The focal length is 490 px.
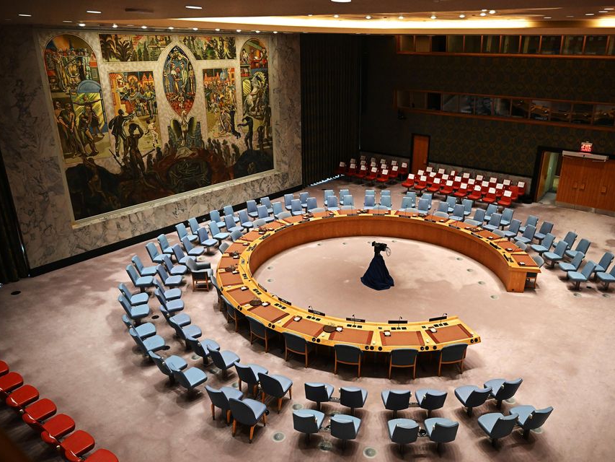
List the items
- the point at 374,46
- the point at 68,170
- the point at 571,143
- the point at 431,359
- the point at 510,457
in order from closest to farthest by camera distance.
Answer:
1. the point at 510,457
2. the point at 431,359
3. the point at 68,170
4. the point at 571,143
5. the point at 374,46

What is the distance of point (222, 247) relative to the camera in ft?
42.0

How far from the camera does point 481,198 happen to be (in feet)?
55.6

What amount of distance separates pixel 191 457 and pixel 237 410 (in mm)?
922

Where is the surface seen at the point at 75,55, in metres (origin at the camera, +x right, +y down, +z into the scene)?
(-5.80, -4.39, 12.43)

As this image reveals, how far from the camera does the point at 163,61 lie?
1419cm

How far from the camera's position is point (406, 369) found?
353 inches

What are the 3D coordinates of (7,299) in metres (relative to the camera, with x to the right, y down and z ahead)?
(-6.96, 1.60, 11.58)

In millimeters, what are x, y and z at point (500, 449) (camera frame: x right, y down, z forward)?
(2856, 3236, 7257)

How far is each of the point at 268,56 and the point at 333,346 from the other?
37.9ft

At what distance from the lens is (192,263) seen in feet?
38.7

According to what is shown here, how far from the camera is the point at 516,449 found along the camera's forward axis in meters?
7.26

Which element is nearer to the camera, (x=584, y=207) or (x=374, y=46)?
(x=584, y=207)

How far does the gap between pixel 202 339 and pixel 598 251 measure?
36.0 feet

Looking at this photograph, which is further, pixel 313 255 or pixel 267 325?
pixel 313 255

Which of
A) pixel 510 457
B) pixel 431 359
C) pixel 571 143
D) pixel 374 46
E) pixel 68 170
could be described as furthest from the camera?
pixel 374 46

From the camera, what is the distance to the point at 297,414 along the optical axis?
7.08 metres

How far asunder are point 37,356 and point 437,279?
8.95m

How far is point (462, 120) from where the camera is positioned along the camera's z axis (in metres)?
18.9

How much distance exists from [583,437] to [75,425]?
25.5ft

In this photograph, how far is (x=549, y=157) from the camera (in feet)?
58.2

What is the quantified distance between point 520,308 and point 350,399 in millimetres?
5355

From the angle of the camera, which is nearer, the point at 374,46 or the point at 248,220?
the point at 248,220
